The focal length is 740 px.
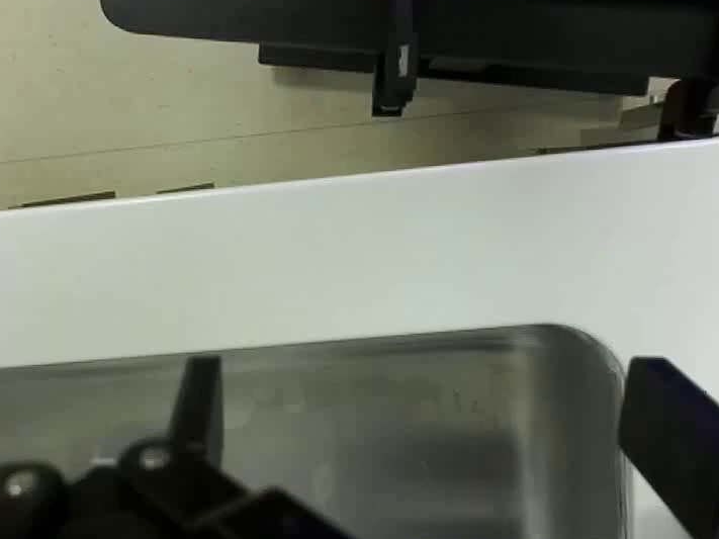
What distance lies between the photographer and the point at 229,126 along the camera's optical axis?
140.6 centimetres

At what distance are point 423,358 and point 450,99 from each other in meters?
0.868

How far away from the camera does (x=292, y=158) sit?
4.642 ft

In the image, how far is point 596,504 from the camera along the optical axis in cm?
54.9

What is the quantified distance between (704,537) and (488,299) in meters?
0.311

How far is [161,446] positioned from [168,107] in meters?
1.371

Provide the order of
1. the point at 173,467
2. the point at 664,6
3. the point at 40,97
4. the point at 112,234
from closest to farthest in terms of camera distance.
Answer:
the point at 173,467
the point at 112,234
the point at 664,6
the point at 40,97

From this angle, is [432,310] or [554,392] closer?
[432,310]

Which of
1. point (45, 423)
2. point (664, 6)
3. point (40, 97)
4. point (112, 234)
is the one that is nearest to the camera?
point (112, 234)

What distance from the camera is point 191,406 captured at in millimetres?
130

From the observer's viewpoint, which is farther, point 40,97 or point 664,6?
point 40,97

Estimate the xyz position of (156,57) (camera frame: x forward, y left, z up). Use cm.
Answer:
(138.3, 38.4, 40.0)

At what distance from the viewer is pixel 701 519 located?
137 millimetres

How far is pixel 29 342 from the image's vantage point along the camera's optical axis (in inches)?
17.40

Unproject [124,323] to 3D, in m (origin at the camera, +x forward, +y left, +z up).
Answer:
(0.442, 0.144, -0.033)

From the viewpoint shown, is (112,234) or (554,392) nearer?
(112,234)

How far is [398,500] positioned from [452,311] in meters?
0.279

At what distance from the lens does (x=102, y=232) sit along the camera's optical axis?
0.435m

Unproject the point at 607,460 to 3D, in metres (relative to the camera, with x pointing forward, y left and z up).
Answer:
(0.521, -0.167, -0.131)

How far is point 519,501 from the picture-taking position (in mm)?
650

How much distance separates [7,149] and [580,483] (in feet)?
4.117

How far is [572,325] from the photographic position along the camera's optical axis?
0.452 meters

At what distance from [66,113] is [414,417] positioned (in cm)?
105.9
